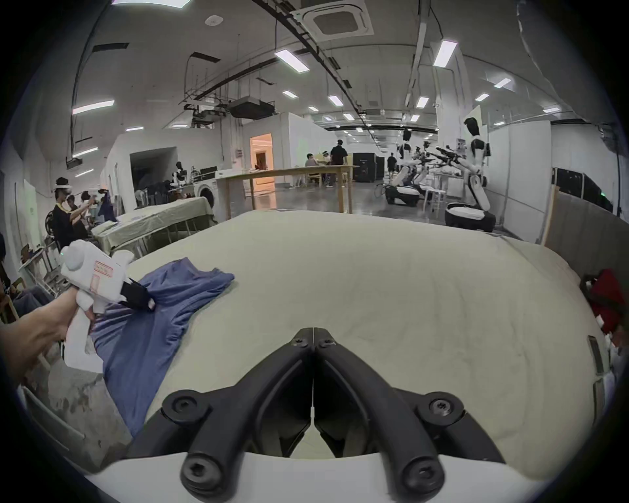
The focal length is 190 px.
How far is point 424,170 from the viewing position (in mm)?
3828

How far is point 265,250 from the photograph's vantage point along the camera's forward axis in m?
0.624

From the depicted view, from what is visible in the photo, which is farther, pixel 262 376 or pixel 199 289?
pixel 199 289

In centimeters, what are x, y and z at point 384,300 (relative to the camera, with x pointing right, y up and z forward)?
(14.3, -9.9, 35.8)

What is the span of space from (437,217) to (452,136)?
3383 millimetres

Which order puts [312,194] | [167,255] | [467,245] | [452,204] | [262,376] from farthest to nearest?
[312,194] > [452,204] > [167,255] > [467,245] > [262,376]

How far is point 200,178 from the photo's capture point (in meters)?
2.294

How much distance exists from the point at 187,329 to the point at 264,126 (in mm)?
7869

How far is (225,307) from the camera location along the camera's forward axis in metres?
0.358

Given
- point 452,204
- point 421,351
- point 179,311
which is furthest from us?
point 452,204

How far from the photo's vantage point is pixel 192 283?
404mm

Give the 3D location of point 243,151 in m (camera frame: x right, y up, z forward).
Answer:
(-3.012, 4.236, 6.760)

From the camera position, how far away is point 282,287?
1.376ft

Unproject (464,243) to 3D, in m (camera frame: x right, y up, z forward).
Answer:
(0.612, 0.034, 0.602)

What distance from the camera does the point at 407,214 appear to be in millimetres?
2867

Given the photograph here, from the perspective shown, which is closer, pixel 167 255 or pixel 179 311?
pixel 179 311

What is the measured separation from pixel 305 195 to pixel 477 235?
4807 millimetres

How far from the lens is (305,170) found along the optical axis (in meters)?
1.764

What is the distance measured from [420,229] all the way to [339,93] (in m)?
7.382

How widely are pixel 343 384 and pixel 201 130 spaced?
329.15 inches

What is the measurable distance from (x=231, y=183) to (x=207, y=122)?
19.409 ft

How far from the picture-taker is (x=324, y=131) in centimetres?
662.0
